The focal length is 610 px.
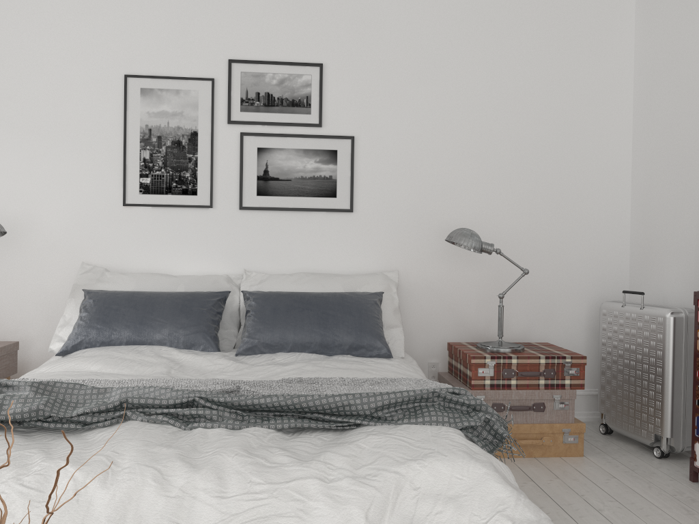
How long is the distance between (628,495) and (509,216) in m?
1.84

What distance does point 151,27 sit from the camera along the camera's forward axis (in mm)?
3755

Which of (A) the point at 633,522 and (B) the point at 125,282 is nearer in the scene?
(A) the point at 633,522

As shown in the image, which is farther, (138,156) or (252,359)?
(138,156)

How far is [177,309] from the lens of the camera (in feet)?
10.6

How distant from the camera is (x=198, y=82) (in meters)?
3.78

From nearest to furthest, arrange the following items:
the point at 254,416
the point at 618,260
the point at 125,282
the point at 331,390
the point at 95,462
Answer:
1. the point at 95,462
2. the point at 254,416
3. the point at 331,390
4. the point at 125,282
5. the point at 618,260

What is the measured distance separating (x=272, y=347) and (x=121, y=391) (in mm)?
1104

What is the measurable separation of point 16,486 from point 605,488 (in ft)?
8.18

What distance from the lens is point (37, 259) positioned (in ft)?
12.2

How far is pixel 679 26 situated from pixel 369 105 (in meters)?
1.89

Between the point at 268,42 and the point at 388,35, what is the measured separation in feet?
2.53

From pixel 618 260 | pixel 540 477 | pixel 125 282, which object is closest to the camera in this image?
pixel 540 477

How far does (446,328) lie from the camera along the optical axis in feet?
13.0

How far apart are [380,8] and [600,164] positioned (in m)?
1.77

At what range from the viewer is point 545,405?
3289mm

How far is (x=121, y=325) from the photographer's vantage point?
3122 millimetres

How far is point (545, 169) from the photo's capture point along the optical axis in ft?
13.1

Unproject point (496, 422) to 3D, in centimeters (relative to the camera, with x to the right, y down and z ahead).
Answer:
(48, 52, 197)

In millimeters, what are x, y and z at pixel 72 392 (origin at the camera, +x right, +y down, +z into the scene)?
(-979, 462, 2142)

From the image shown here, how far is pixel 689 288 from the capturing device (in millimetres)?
3447

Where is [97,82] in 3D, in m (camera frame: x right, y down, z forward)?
(-1.55, -1.10, 3.73)
